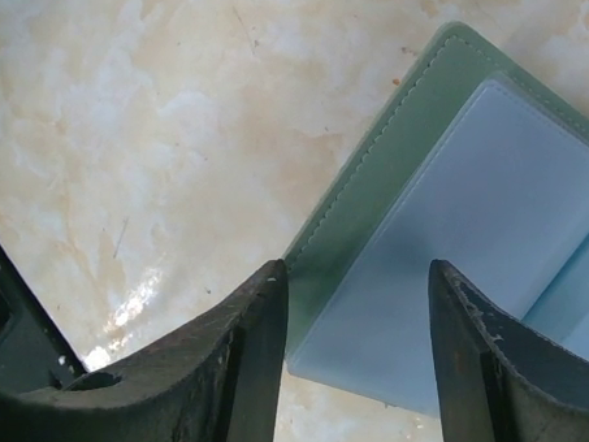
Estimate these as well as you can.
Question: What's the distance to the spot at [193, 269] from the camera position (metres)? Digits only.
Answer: 0.237

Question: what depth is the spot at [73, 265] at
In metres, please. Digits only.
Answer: 0.270

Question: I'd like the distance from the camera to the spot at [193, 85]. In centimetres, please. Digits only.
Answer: 22.8

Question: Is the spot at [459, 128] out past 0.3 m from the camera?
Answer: No

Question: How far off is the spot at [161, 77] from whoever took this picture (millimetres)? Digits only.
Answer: 236

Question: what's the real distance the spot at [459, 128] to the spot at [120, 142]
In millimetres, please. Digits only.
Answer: 162

